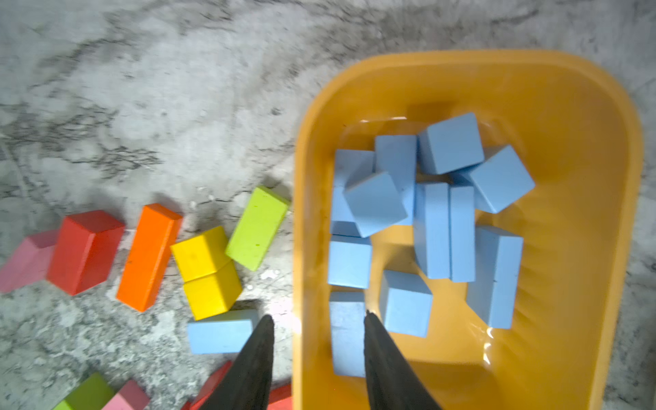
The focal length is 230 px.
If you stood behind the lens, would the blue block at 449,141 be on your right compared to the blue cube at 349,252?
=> yes
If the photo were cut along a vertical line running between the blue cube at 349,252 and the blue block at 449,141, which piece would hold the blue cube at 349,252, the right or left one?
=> left
